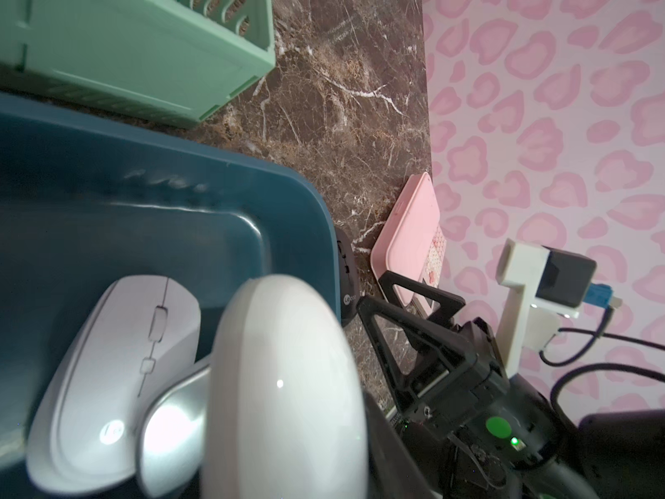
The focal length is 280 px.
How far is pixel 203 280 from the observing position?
18.4cm

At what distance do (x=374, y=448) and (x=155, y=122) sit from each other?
19.1cm

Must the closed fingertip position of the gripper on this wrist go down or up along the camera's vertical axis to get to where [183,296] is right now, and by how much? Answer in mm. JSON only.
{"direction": "up", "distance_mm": 24}

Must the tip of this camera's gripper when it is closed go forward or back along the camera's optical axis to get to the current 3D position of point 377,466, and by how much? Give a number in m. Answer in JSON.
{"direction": "back", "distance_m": 0.027}

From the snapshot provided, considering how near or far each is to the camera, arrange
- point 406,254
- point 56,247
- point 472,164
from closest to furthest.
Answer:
point 56,247 → point 406,254 → point 472,164

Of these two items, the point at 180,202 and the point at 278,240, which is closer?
the point at 180,202

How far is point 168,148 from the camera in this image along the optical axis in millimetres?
109

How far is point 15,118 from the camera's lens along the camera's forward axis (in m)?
0.075

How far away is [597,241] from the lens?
52.3 centimetres

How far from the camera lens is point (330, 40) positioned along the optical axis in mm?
312

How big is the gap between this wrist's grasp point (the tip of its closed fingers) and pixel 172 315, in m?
0.098

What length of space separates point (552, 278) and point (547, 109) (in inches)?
18.98

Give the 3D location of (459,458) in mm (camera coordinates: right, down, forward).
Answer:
(33, 51, 76)

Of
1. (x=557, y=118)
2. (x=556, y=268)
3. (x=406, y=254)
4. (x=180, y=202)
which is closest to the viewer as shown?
(x=180, y=202)

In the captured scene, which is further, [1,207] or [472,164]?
[472,164]

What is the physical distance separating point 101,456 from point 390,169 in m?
0.407

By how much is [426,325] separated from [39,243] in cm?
22.5

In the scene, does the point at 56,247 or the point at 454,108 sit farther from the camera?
the point at 454,108

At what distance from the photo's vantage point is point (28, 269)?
0.116 meters

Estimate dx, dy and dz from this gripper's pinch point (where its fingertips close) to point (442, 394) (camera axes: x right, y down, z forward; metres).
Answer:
(0.081, 0.040, 0.099)

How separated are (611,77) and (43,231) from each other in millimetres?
728

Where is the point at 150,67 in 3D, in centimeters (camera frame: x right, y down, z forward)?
(-7.9, -7.3, 11.3)

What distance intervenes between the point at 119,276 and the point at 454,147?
2.137 feet

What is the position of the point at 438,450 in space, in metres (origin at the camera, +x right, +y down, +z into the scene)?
(0.031, 0.056, 0.086)

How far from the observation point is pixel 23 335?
0.374 feet

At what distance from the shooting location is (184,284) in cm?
17.4

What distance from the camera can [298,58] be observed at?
268 mm
